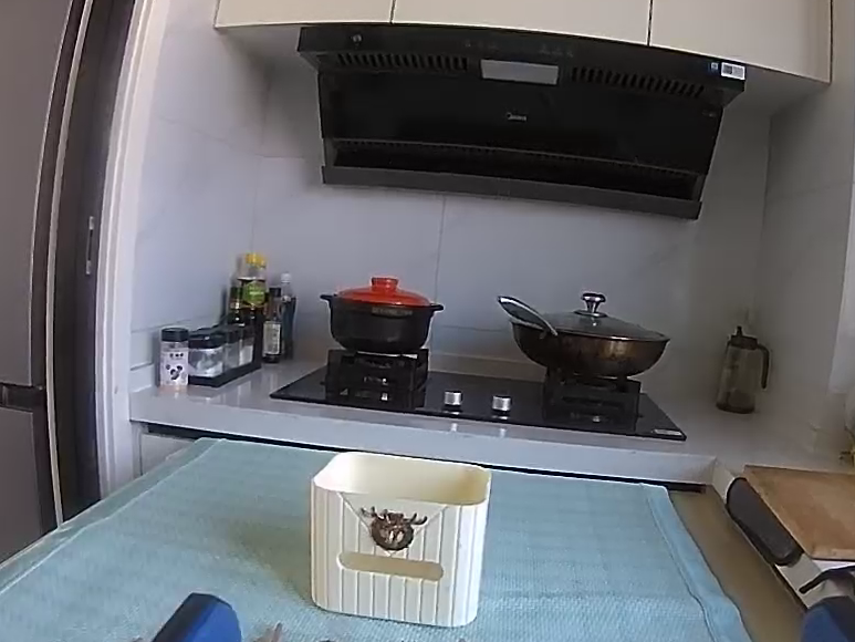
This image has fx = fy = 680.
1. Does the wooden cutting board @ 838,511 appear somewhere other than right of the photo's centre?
No.
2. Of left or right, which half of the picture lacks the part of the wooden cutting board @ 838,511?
Left.
